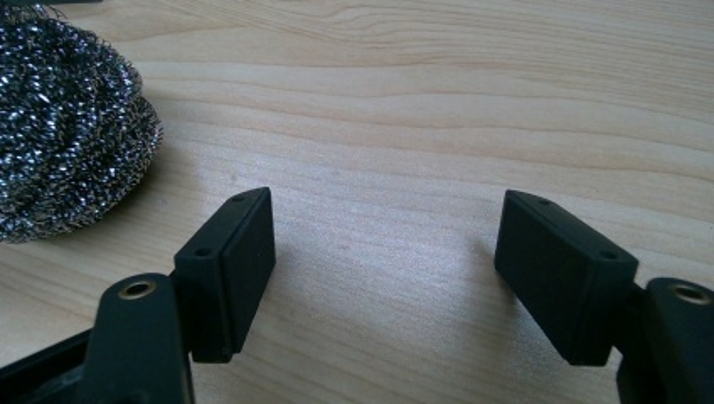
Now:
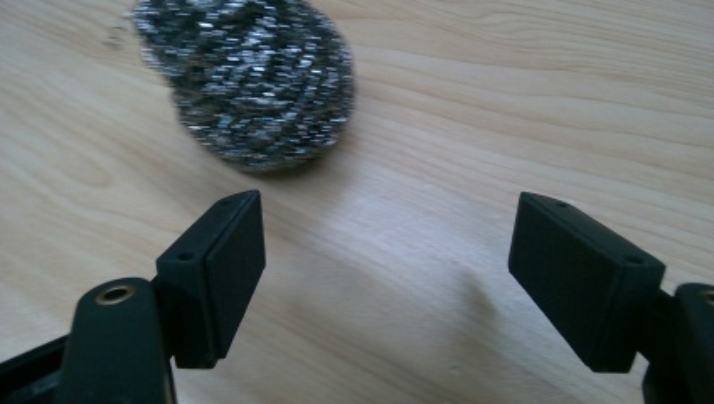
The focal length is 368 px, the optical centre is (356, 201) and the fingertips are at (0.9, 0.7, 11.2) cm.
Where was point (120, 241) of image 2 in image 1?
out of view
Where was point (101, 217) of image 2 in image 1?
out of view
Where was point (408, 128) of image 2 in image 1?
[244, 153]
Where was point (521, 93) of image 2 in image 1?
[374, 95]
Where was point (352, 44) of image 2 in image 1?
[180, 63]
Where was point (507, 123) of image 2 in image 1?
[358, 132]
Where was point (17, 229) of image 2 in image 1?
out of view
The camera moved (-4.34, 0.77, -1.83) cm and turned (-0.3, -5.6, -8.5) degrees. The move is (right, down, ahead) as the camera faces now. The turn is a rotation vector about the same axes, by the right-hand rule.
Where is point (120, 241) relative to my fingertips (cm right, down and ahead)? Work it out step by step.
Match in image 1: out of view, so can't triangulate
Depth: about 12.4 cm
Right of the camera = (x - centre x) * depth / focal length = (120 - 356) * 12.4 / 368 = -8.0 cm
Down from the camera = (y - centre y) * depth / focal length = (241 - 201) * 12.4 / 368 = 1.3 cm
Offset = (right, down, depth) - fingertips = (-8.0, 1.3, 12.4) - (0.9, 0.7, 11.2) = (-8.9, 0.6, 1.2) cm
Between the fingers? no
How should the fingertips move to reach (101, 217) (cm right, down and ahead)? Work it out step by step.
Match in image 1: out of view, so can't triangulate
Depth: about 12.8 cm
Right of the camera = (x - centre x) * depth / focal length = (101 - 356) * 12.8 / 368 = -8.9 cm
Down from the camera = (y - centre y) * depth / focal length = (217 - 201) * 12.8 / 368 = 0.6 cm
Offset = (right, down, depth) - fingertips = (-8.9, 0.6, 12.8) - (0.9, 0.7, 11.2) = (-9.8, -0.1, 1.6) cm
Between the fingers? no
